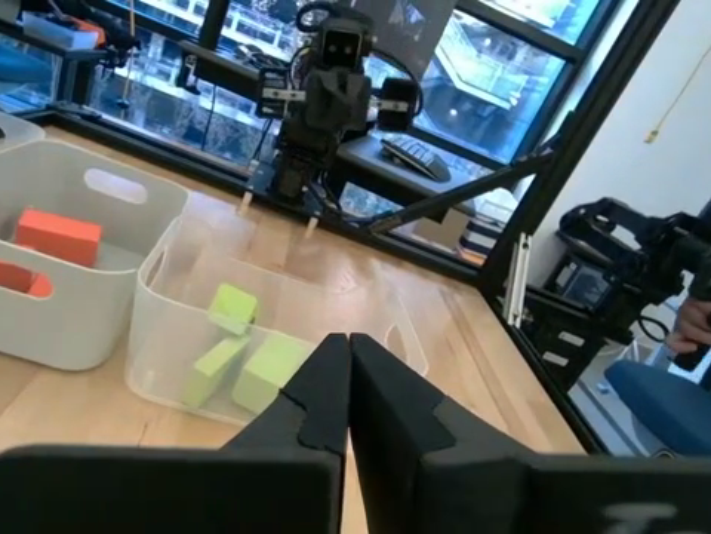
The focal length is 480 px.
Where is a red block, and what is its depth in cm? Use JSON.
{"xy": [59, 236], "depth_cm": 36.4}
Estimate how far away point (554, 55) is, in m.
3.324
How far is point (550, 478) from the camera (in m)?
0.035
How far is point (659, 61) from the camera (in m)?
2.930
